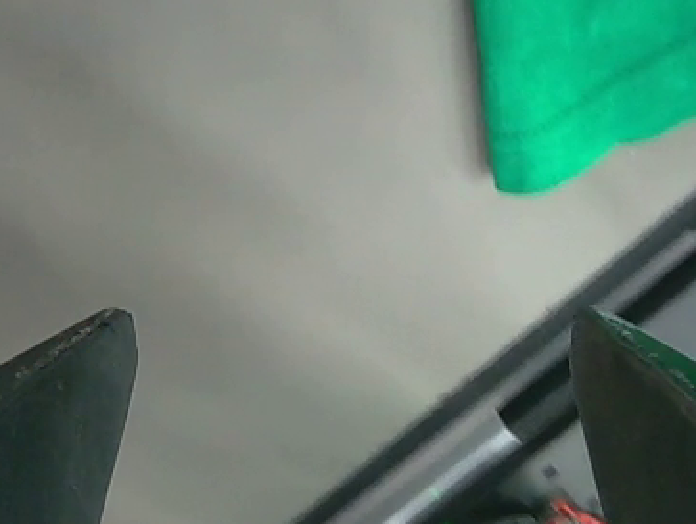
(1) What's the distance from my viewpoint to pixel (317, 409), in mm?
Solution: Roughly 271 millimetres.
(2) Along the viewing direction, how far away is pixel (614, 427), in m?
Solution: Its depth is about 0.125 metres.
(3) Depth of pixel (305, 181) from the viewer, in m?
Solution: Close to 0.214 metres.
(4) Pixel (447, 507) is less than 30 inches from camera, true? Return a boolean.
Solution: True
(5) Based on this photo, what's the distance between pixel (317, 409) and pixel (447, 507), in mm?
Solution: It's about 90 millimetres.
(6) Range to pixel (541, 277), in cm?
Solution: Its depth is about 26.3 centimetres.
